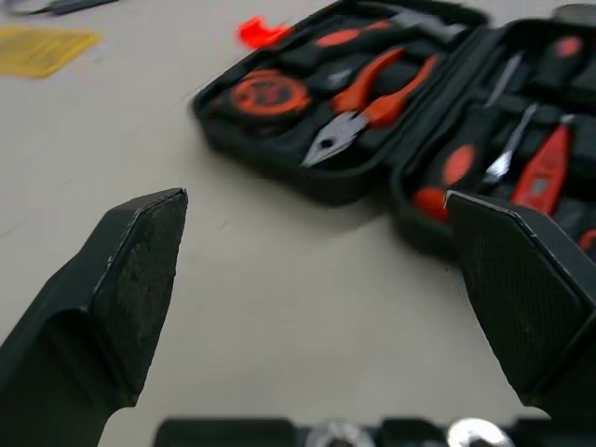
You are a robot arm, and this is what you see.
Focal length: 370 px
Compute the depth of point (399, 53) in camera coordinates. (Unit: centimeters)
30.2 cm.
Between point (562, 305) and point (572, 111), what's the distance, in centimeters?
26.6 cm.
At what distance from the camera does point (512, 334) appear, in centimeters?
7.0 cm.
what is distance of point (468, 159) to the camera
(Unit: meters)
0.222 m.
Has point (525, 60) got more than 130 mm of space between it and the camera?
Yes.
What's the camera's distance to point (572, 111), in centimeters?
25.7 cm.
